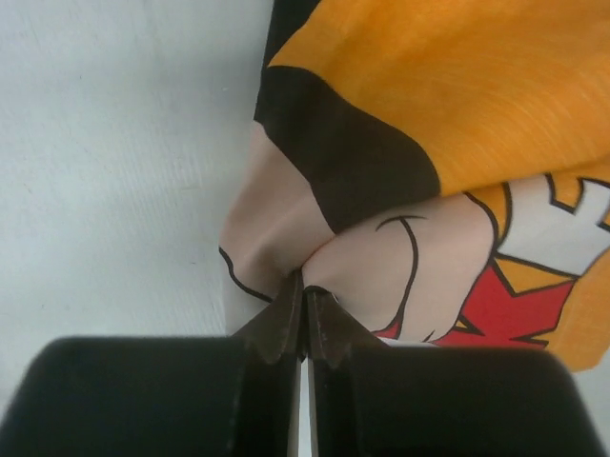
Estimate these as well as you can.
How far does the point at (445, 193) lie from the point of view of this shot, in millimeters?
~160 millimeters
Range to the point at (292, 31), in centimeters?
~16 centimeters
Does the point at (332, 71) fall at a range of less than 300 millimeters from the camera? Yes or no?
yes
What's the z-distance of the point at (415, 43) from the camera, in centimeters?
~16 centimeters
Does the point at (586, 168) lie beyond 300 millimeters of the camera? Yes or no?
no
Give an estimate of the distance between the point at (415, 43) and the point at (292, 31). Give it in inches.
~2 inches
